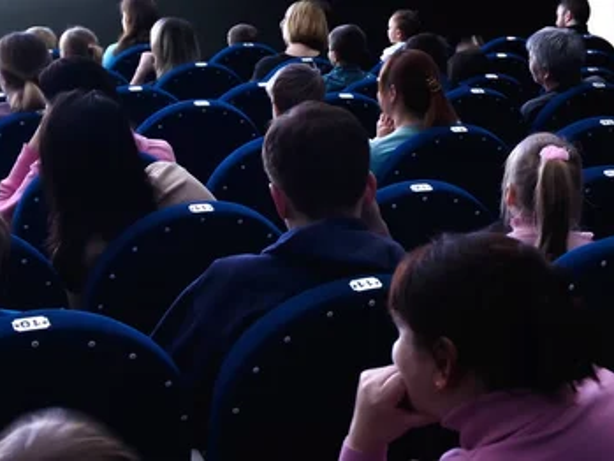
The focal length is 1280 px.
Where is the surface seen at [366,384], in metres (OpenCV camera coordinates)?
(0.09, 0.22, 1.84)

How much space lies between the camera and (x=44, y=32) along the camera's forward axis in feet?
25.8

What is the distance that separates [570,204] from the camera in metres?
2.80

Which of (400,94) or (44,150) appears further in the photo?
(400,94)

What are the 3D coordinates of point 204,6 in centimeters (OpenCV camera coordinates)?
(-99, -218, 1242)

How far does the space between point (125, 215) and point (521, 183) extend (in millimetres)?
1019

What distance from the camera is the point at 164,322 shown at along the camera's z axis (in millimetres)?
2561

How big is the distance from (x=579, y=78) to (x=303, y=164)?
363cm

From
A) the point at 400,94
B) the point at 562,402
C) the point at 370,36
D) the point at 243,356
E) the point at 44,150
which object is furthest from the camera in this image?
the point at 370,36

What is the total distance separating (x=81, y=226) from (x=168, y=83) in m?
3.54

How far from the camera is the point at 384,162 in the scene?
4.11 m

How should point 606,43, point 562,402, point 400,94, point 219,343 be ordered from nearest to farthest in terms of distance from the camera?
1. point 562,402
2. point 219,343
3. point 400,94
4. point 606,43

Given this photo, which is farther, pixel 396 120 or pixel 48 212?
pixel 396 120

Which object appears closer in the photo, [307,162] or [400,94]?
[307,162]

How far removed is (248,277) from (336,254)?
0.17 meters

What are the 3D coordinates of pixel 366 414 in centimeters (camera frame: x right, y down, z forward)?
(9, 26, 184)

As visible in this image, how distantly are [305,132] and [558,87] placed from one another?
139 inches

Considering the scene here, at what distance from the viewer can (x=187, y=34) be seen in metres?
7.26

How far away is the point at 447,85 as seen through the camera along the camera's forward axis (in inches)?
268

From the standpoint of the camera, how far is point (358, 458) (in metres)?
1.87

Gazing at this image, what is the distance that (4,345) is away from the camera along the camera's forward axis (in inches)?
73.4

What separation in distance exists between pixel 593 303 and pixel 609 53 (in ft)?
22.2

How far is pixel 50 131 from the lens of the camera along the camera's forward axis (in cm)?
326
